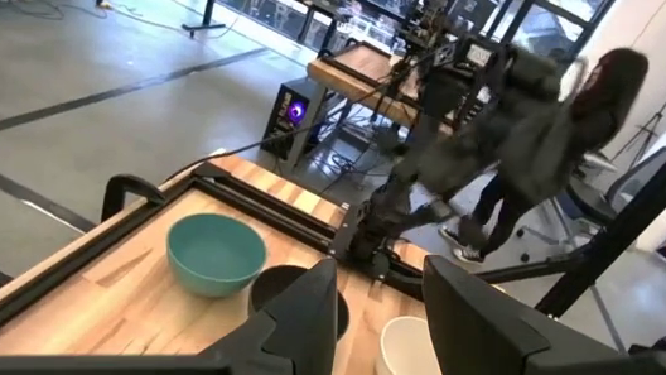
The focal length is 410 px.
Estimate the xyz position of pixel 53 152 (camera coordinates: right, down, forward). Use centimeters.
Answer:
(-141.3, -17.8, 208.6)

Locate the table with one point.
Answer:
(381, 313)

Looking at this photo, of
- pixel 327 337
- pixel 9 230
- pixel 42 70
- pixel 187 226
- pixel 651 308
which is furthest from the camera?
pixel 651 308

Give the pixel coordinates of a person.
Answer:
(589, 113)

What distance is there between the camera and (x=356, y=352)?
0.64m

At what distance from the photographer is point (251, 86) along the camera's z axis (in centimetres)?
388.9

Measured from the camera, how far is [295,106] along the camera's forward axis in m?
2.80

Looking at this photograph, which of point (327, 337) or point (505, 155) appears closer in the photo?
point (327, 337)

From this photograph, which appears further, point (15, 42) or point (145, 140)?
point (15, 42)

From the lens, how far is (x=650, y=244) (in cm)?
440.3

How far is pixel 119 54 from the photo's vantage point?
3.36m

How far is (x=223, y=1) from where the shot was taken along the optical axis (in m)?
5.08

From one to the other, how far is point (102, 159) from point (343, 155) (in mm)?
1592

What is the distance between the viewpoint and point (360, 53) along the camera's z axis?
2524 mm

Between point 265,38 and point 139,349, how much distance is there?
5.07 meters

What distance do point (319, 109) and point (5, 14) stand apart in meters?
2.80

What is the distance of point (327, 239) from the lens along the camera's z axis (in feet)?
2.75

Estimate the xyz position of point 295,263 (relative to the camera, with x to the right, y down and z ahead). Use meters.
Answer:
(-0.069, 0.142, 0.764)
